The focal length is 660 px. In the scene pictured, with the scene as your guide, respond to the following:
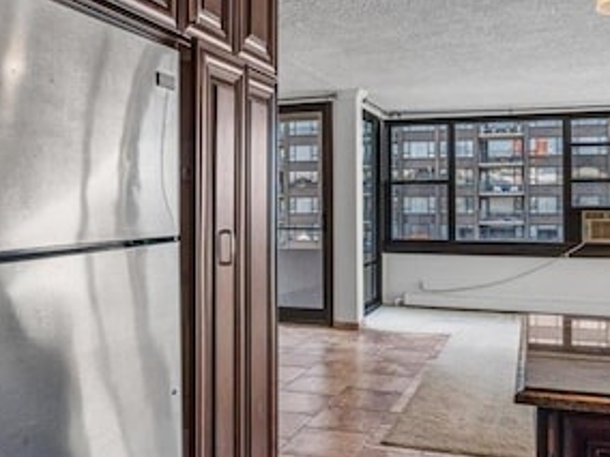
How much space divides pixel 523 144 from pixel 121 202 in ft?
21.2

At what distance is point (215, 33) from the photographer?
1.99m

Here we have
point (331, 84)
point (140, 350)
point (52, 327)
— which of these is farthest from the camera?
point (331, 84)

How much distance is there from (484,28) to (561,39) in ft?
2.00

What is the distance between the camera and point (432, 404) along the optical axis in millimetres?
4146

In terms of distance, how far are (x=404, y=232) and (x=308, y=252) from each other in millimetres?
1403

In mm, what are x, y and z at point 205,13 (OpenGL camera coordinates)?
(-290, 633, -1923)

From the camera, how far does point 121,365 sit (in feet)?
5.04

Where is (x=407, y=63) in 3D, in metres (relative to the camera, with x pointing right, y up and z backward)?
(0.79, 1.27, -4.97)

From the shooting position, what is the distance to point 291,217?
6945 millimetres

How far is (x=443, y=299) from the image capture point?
24.5 feet

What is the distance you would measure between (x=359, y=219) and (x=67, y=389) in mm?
5271

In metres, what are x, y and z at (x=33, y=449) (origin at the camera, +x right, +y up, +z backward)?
(-0.51, -0.41, -1.28)

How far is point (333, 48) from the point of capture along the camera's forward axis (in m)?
4.49

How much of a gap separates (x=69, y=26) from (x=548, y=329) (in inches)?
63.5

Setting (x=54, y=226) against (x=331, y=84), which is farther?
(x=331, y=84)

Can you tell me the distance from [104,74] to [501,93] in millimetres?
5405

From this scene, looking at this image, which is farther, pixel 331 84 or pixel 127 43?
pixel 331 84

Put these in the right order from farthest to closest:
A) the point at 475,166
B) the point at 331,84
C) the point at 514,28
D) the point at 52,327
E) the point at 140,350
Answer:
the point at 475,166 → the point at 331,84 → the point at 514,28 → the point at 140,350 → the point at 52,327

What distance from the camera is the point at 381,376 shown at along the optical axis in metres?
4.80

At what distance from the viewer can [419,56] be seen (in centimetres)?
474

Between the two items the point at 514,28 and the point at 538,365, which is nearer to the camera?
the point at 538,365

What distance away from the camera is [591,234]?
274 inches
